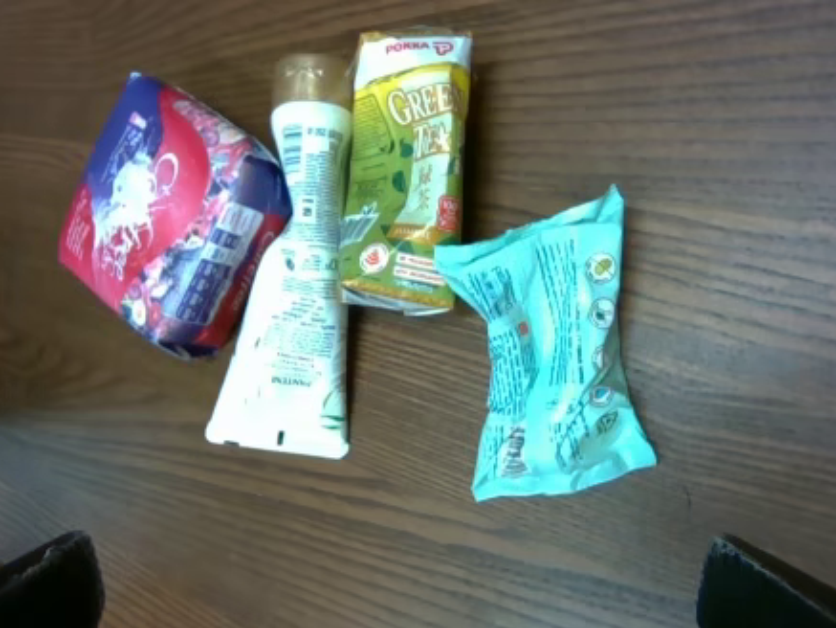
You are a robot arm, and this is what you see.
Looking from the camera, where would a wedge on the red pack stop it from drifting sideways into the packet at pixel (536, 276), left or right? right
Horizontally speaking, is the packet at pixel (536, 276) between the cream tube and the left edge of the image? no
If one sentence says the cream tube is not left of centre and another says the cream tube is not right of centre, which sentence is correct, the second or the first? the second
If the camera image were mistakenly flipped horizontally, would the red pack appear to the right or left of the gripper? right
